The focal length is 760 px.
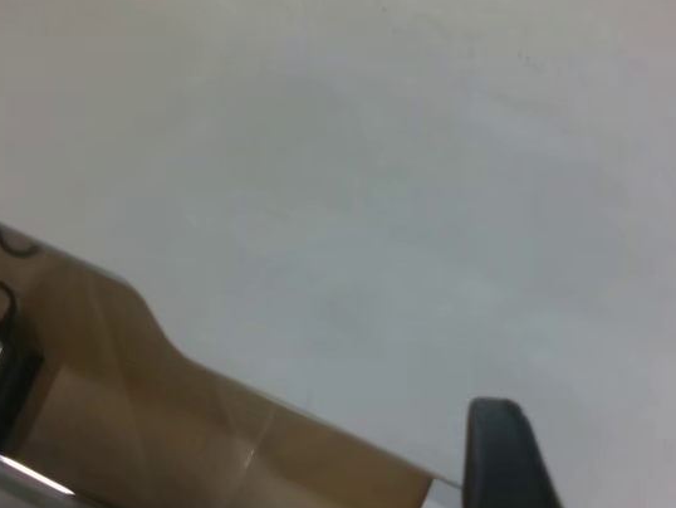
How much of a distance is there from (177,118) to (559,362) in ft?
0.84

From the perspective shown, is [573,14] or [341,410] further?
[573,14]

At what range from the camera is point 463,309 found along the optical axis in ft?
1.38

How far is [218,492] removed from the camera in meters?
1.28

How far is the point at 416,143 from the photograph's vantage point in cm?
44.9

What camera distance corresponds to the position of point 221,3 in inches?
18.73

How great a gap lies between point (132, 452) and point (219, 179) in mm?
983

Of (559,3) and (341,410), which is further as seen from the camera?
(559,3)

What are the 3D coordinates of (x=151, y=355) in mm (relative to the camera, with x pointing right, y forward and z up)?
(-331, 1350, -180)

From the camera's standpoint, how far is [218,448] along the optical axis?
1.30 m

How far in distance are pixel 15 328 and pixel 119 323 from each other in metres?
0.19

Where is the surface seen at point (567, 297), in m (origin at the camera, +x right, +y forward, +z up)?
(0.125, 0.423, -0.024)

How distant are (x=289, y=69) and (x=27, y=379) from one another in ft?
3.50

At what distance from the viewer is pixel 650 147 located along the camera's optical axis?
1.477ft

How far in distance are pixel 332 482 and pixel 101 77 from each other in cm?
97.5

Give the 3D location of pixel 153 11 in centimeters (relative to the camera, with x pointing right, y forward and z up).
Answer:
(-11.3, 47.3, 14.9)

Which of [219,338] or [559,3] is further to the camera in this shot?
[559,3]

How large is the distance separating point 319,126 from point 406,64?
0.07m

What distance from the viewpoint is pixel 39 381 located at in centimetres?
134.0

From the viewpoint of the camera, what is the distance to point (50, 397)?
1331 millimetres

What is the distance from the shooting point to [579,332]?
1.368ft
